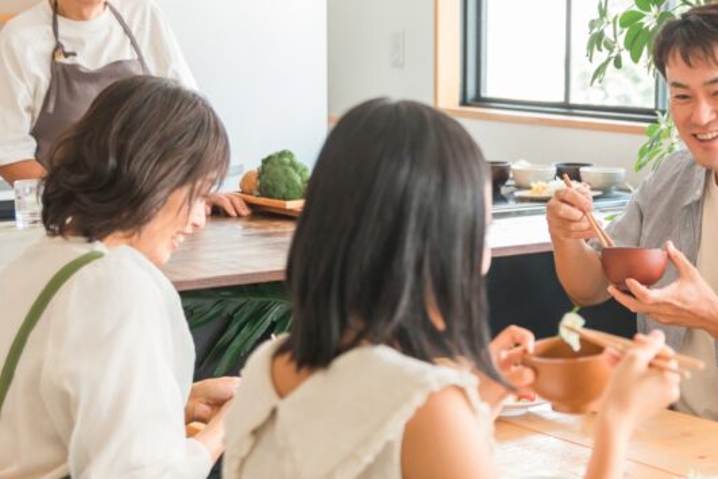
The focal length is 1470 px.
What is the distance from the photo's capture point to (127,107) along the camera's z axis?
1.85 m

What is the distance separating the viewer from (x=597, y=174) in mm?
4065

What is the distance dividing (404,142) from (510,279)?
7.14 feet

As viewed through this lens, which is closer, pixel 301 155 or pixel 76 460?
pixel 76 460

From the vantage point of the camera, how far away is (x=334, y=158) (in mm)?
1376

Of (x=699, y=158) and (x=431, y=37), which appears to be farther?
(x=431, y=37)

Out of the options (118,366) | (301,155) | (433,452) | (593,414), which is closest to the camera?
(433,452)

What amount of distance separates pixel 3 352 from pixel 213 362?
1205mm

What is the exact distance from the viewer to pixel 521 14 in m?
5.75

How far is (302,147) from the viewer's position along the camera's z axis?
581 cm

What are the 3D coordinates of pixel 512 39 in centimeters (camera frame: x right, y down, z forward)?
(61, -80, 581)

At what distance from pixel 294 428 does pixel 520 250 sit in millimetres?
1831

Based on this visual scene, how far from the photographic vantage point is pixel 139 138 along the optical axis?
184 cm

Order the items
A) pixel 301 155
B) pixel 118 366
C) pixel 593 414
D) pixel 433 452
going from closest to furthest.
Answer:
1. pixel 433 452
2. pixel 118 366
3. pixel 593 414
4. pixel 301 155

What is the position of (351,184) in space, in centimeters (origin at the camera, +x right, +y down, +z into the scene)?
(-1, -5, 135)

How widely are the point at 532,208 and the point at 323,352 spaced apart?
246 cm

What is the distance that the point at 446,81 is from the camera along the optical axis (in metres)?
5.92

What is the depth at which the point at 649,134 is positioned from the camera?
13.5ft

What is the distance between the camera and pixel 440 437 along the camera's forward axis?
1.30m

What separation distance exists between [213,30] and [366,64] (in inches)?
39.5

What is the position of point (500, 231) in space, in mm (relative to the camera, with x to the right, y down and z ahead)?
(327, -19, 3385)

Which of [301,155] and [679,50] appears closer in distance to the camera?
[679,50]

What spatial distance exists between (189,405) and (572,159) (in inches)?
127
